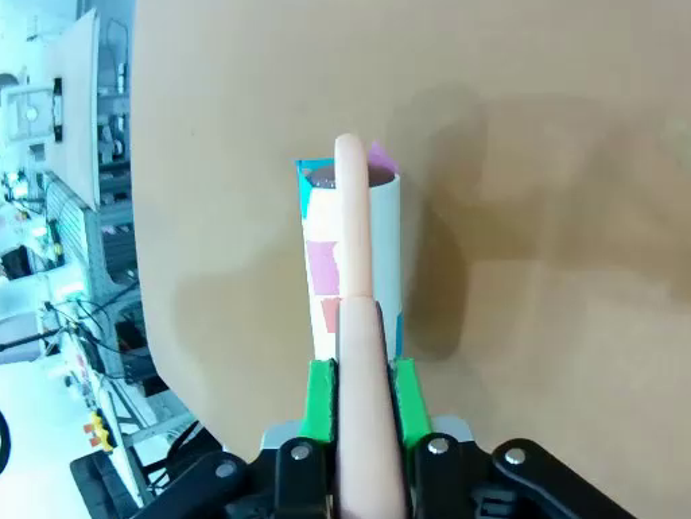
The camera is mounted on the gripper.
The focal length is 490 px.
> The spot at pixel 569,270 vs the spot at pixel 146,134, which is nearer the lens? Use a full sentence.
Between the spot at pixel 146,134 and the spot at pixel 569,270, the nearer to the camera turns out to be the spot at pixel 569,270.
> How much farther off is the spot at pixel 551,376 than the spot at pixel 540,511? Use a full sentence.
From the viewpoint, the spot at pixel 551,376 is farther than the spot at pixel 540,511 by approximately 11.8 centimeters.
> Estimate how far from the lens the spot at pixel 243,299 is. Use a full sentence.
In camera coordinates, the spot at pixel 243,299 has a depth of 40.6 centimeters.
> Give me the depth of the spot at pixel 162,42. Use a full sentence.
The distance from the camera to the spot at pixel 162,42 is 45.1 centimeters.
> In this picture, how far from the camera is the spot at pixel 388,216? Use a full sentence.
The camera is separated from the spot at pixel 388,216 by 19.9 centimeters.
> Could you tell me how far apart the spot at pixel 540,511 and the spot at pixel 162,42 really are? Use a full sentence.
The direct distance between the spot at pixel 540,511 and the spot at pixel 162,42 works out to 51.2 centimeters.
